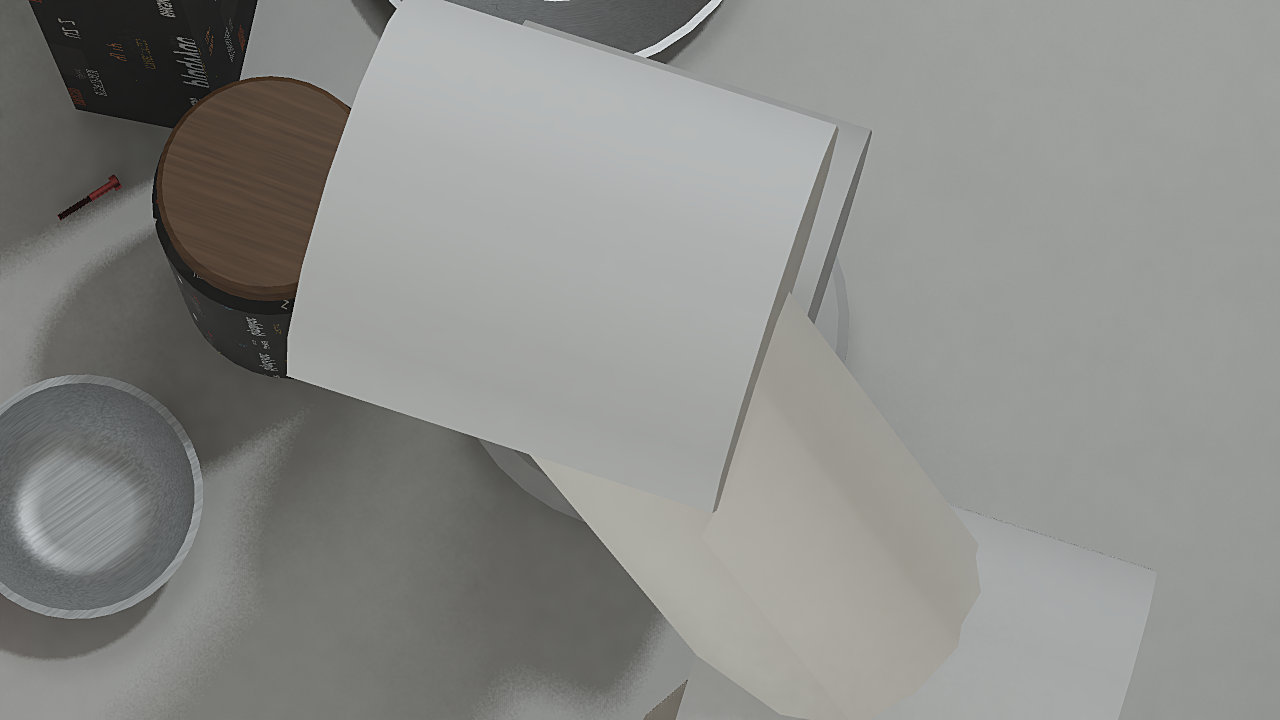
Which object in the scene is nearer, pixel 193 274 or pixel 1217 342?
pixel 193 274

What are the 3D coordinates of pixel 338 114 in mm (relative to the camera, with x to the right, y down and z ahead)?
(-100, -82, 1606)

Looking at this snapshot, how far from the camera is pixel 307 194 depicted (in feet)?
5.25

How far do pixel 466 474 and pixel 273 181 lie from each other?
6.44 inches

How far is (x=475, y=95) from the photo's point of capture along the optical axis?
1.23 metres

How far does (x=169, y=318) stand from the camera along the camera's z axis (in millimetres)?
1727

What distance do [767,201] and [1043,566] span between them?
192mm

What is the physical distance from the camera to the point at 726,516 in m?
1.28

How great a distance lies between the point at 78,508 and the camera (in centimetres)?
170.9

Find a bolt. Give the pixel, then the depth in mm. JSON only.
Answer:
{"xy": [93, 196], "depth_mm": 1732}

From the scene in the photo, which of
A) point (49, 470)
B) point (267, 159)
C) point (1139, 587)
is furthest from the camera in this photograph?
point (49, 470)

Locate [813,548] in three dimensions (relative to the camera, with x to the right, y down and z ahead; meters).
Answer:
(0.047, 0.051, 1.297)

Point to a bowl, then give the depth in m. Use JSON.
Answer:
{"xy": [92, 496], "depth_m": 1.710}

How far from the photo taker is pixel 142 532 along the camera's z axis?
170.7 cm

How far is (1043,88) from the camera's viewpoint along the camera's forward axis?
5.727ft

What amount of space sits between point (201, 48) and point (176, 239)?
74 mm

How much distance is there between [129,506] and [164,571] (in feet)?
0.13

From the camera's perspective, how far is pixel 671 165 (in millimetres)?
1221

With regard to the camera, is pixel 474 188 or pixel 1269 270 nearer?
pixel 474 188
